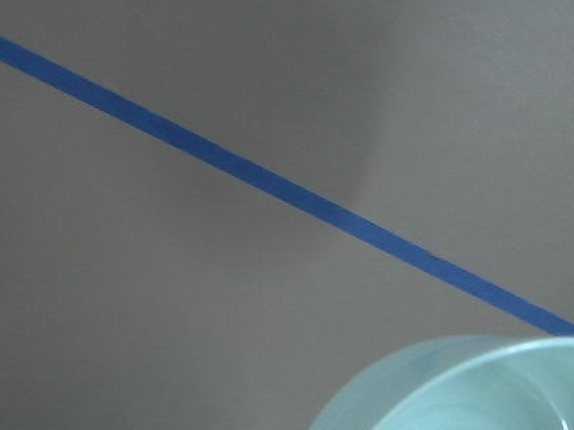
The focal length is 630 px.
(1) Quick one: depth of the spot at pixel <160, 231> in cm?
Solution: 30.7cm
(2) If I'm looking through this camera, how far away is the spot at pixel <133, 279> in cm?
Solution: 30.7cm
(3) What distance separates the spot at pixel <249, 30> from the camera in cm?
Solution: 30.3cm
